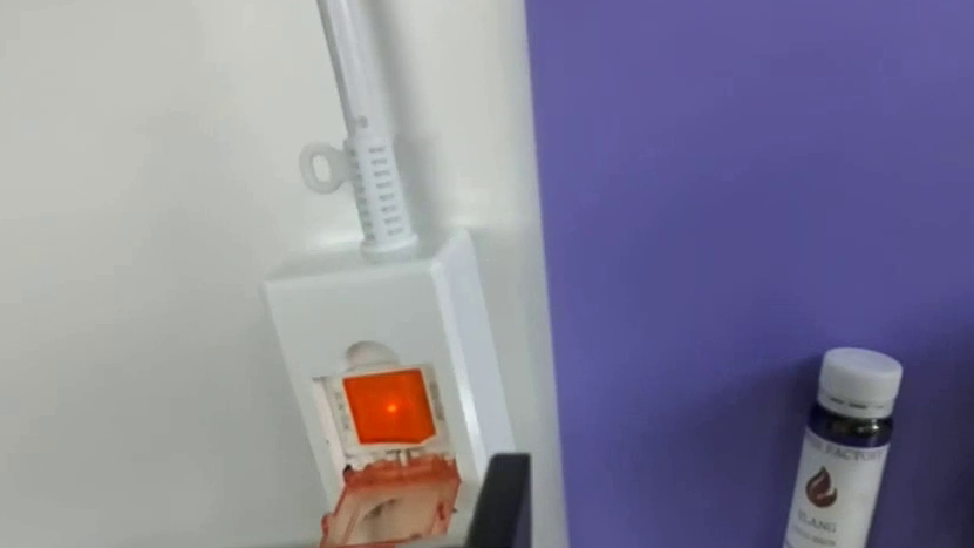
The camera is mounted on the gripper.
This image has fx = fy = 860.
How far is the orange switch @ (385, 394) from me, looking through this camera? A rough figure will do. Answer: 23 cm
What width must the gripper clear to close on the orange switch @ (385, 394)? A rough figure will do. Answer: 2 cm
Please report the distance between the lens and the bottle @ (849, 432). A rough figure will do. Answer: 24 cm
